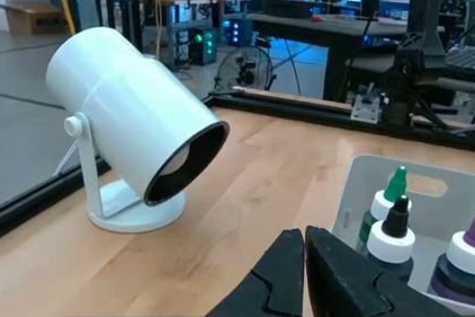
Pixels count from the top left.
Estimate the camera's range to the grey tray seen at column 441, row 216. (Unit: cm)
About 38.9 cm from the camera.
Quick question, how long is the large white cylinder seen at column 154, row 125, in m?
Around 0.174 m, longest side.
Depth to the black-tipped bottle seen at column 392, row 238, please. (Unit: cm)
Maybe 23.1 cm.
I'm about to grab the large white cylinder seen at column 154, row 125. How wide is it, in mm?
98 mm wide.
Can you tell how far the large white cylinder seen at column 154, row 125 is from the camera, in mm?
The camera is 314 mm from the large white cylinder seen at column 154, row 125.
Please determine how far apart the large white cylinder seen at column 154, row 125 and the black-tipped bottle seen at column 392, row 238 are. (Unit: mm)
The distance is about 211 mm.
